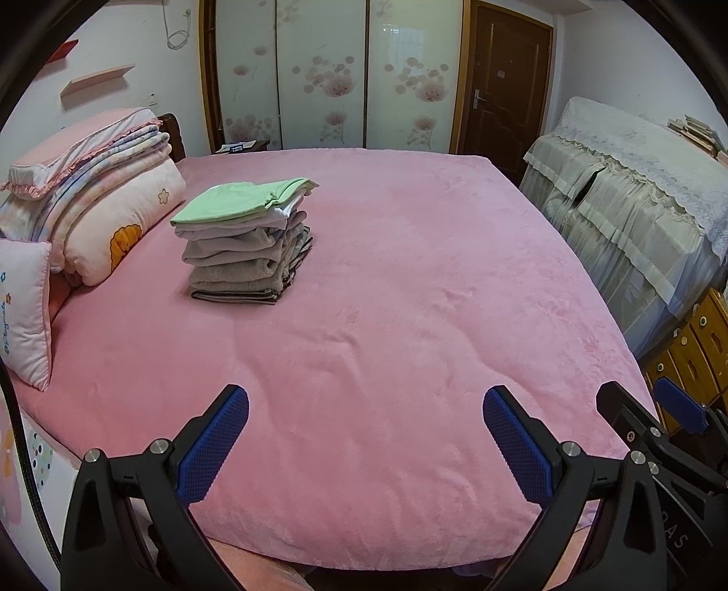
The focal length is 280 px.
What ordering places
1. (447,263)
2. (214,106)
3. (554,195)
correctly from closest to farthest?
(447,263)
(554,195)
(214,106)

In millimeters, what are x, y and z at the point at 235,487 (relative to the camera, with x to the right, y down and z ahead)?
(-180, 254, 307)

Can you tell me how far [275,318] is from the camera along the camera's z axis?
20.82 inches

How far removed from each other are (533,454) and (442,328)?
0.450 meters

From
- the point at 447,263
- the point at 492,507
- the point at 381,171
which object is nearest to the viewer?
the point at 492,507

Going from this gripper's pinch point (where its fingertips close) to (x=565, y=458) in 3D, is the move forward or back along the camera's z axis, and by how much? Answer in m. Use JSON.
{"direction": "back", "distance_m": 0.071}

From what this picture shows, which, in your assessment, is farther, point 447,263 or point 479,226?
point 479,226

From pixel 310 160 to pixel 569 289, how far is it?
4.206 feet

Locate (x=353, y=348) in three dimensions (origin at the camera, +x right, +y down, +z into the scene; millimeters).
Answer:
(-15, 69, 474)

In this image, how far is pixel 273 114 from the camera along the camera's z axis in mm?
1825

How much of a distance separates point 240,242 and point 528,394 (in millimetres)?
592

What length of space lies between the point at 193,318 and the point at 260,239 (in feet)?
0.767

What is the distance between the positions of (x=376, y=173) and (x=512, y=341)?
936mm

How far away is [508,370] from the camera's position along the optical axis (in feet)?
1.430

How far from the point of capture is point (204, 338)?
1.592 feet

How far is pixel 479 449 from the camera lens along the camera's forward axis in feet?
1.121

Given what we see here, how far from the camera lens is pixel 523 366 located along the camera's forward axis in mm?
440

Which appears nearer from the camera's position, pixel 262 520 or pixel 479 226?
pixel 262 520

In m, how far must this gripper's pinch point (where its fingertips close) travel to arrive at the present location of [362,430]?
0.278

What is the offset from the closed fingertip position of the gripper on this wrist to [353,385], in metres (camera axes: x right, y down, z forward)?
(-0.013, 0.086, 0.294)

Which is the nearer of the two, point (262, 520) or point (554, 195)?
point (262, 520)

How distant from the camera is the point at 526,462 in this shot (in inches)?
2.73

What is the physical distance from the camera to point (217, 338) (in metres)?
0.488

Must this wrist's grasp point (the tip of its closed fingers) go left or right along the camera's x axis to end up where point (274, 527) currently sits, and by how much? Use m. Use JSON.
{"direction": "left", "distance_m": 0.118}

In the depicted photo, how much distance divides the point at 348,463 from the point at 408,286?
37.6 cm

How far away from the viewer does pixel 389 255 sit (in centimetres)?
67.0

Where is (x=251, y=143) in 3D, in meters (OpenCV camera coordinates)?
(-0.875, -1.305, 1.808)
